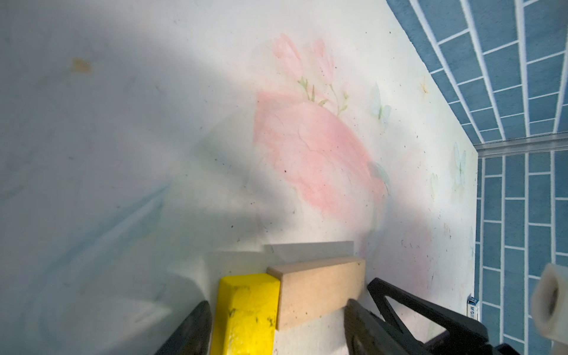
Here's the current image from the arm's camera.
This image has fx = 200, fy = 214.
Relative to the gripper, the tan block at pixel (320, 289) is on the right.
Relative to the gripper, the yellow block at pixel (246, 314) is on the left.
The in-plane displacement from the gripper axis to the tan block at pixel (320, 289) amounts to 1.1 inches right and 0.9 inches down.
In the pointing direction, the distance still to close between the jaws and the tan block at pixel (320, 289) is 1.0 inches.
